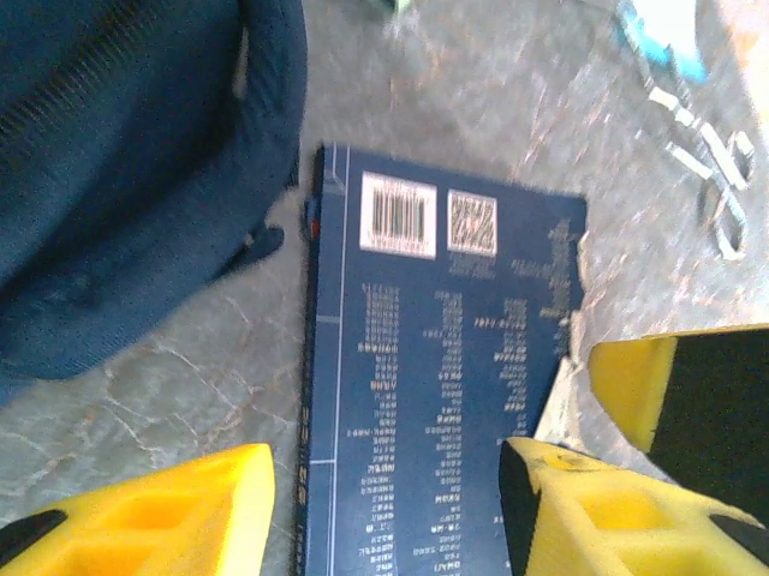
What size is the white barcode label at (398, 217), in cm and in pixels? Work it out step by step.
Real size ~ 3.0 cm
Edges: (397, 253), (400, 180)
Size in the image = sqrt((400 - 397)**2 + (253 - 180)**2) = 73 px
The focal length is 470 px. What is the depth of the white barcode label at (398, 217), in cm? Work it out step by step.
Distance = focal length * real size / size in the image = 470 * 3.0 / 73 = 19.3 cm
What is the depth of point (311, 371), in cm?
16.5
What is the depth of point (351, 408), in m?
0.169
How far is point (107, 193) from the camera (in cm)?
9.6
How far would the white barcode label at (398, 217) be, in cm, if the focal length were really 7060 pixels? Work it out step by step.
Distance = focal length * real size / size in the image = 7060 * 3.0 / 73 = 290.1 cm
